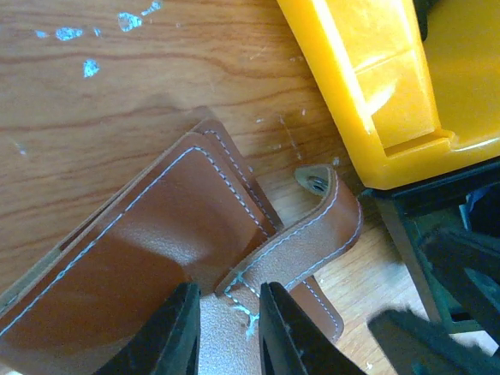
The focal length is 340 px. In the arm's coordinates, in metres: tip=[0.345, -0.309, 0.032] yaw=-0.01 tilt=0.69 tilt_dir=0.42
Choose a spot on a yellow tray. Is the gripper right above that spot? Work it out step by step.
Yellow tray: at (352, 21)
Going straight down, the gripper lands at: (221, 299)
Gap right in the picture: about 0.027 m
Gap up in the picture: about 0.075 m
Picture right, in the arm's axes = (cos(yaw), sin(yaw)) = (cos(-0.01), sin(-0.01)) = (1.000, -0.010)
Picture up, in the arm's axes = (-sin(yaw), cos(yaw)) = (0.010, 1.000)
Move = gap right * picture right + gap up * picture up = 0.027 * (1.000, -0.010) + 0.075 * (0.010, 1.000) = (0.028, 0.075) m
Target = tip + move = (0.345, -0.309) + (0.028, 0.075) = (0.373, -0.234) m
Length of the move = sqrt(0.028^2 + 0.075^2) = 0.080 m
Lined up (within 0.02 m)? 0.080 >= 0.02, so no
